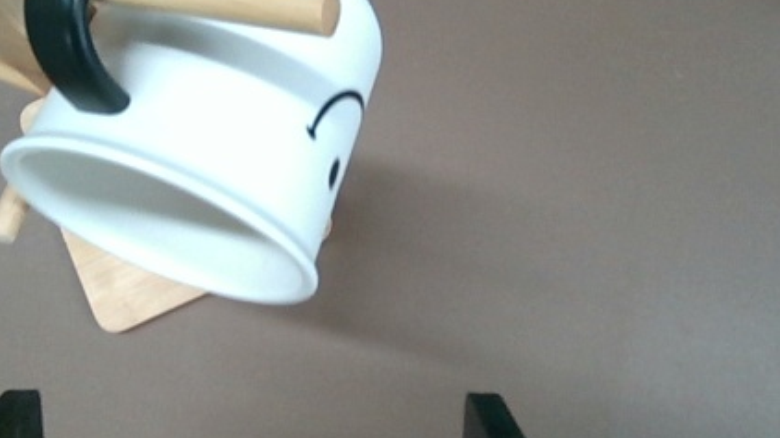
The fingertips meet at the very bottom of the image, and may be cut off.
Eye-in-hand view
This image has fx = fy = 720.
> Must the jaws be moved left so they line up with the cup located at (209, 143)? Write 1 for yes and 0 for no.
1
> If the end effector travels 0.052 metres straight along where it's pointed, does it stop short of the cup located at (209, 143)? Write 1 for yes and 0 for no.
0
